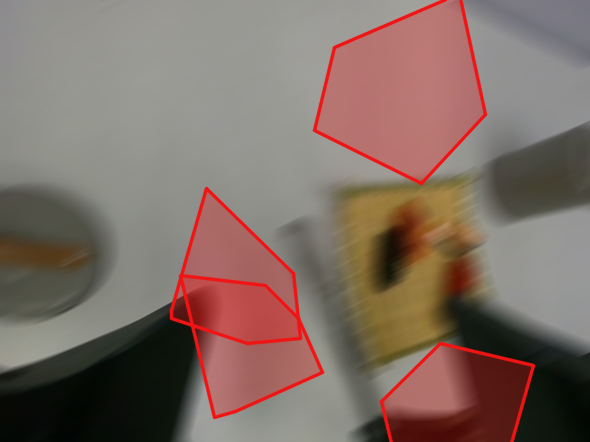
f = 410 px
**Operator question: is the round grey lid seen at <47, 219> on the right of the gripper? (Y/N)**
N

